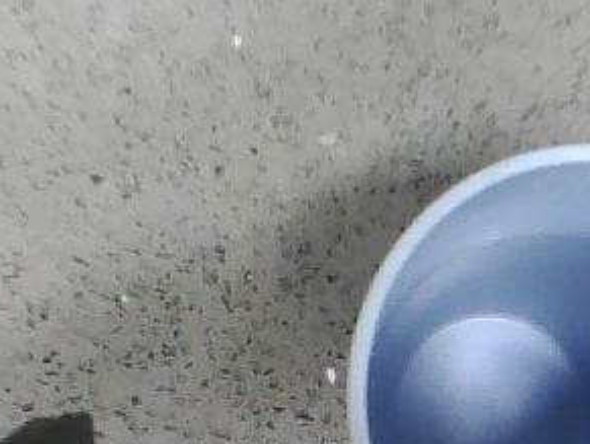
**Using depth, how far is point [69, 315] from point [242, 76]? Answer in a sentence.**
Between point [69, 315] and point [242, 76], the distance is 0.074 m.

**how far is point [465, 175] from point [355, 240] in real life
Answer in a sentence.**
In the real scene, point [355, 240] and point [465, 175] are separated by 0.033 m, point to point.

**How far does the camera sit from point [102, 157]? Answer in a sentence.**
From the lens, point [102, 157] is about 0.256 m away.

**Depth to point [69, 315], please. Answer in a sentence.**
The z-distance from the camera to point [69, 315] is 0.249 m.

